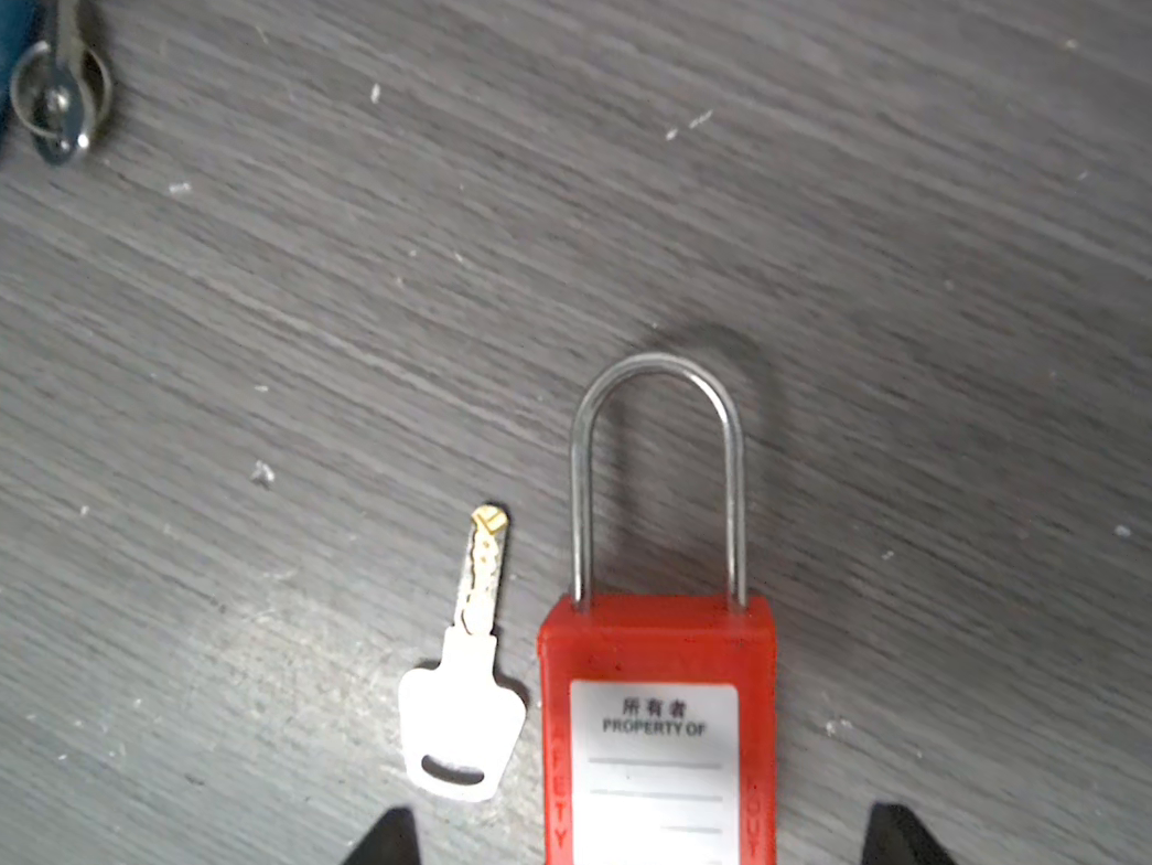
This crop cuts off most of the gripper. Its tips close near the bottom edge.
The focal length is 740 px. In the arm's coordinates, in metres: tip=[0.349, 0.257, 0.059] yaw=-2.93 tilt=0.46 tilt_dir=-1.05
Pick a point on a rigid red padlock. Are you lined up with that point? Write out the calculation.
Rigid red padlock: pixel (658, 759)
Going straight down, the gripper lands at: (665, 753)
Offset right in the picture: about -0.001 m
Offset up in the picture: about -0.001 m
Picture right, in the arm's axes = (cos(yaw), sin(yaw)) = (cos(-2.93), sin(-2.93)) = (-0.978, -0.210)
Picture up, in the arm's axes = (-sin(yaw), cos(yaw)) = (0.210, -0.978)
Move = offset right * picture right + offset up * picture up = -0.001 * (-0.978, -0.210) + (-0.001) * (0.210, -0.978) = (0.001, 0.001) m
New position = tip + move = (0.349, 0.257) + (0.001, 0.001) = (0.350, 0.258) m
Length of the move = sqrt(0.001^2 + 0.001^2) = 0.001 m
Lined up (within 0.02 m)? 0.001 < 0.02, so yes
